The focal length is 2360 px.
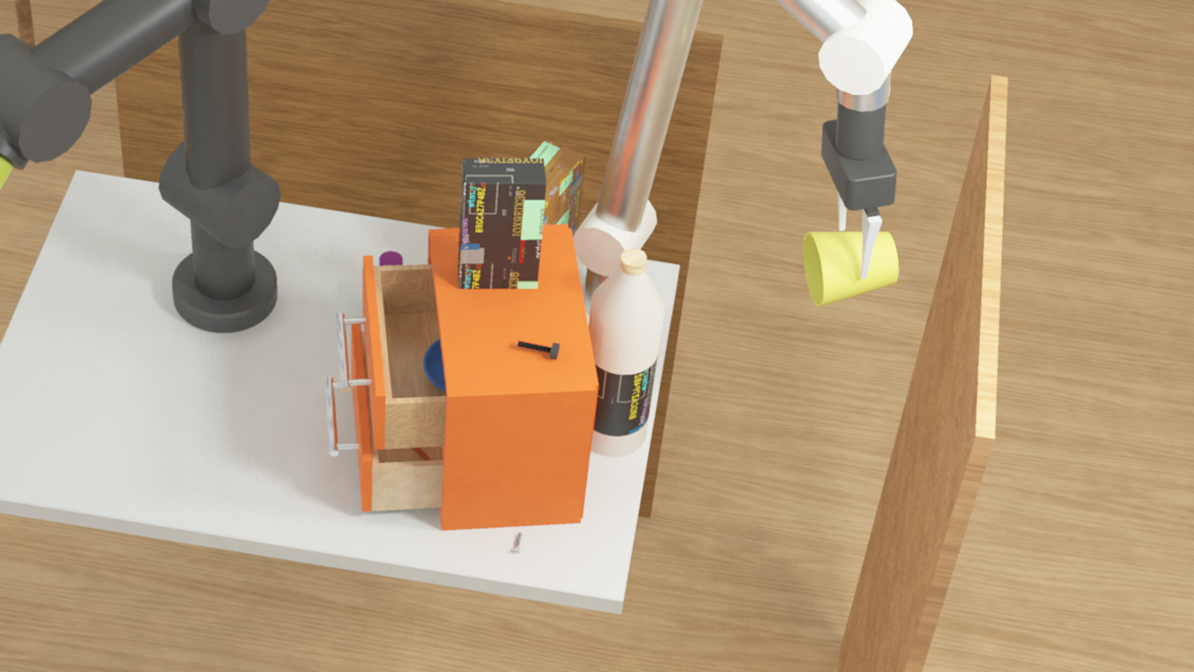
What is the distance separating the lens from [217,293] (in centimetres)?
302.3

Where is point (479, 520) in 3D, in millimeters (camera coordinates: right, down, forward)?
(-141, 222, 2846)

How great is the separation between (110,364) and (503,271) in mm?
563

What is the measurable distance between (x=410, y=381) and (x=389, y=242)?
39.1 cm

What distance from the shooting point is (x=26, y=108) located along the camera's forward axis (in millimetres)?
2557

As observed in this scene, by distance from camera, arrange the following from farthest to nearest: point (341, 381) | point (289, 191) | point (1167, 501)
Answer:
point (1167, 501), point (289, 191), point (341, 381)

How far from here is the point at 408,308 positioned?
290.2 cm

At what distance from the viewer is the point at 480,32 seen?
3.231m

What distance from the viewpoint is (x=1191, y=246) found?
448.6 centimetres

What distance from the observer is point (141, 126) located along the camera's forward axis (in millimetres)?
3451

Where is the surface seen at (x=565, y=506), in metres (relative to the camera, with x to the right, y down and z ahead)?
(-0.038, 0.205, 2.846)

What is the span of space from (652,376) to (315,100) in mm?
779

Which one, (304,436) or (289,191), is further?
(289,191)

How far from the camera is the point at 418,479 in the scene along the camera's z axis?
9.226 ft

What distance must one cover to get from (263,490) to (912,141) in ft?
6.933

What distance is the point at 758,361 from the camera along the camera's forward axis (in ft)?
13.774

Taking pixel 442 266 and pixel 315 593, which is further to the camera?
pixel 315 593
